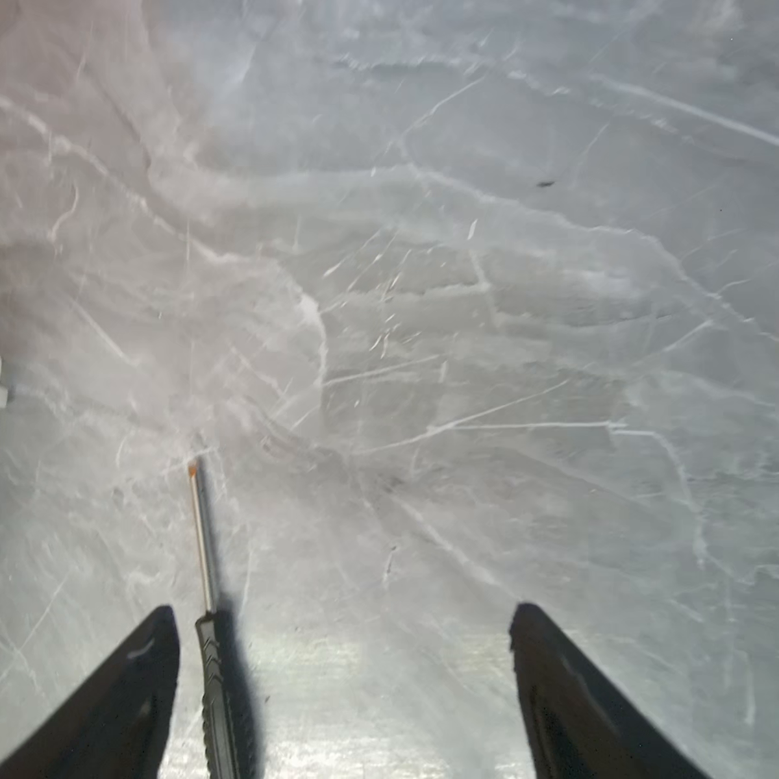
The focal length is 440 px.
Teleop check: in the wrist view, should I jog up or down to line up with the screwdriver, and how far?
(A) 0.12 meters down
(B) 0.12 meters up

A

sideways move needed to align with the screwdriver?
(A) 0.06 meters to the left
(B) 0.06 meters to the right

A

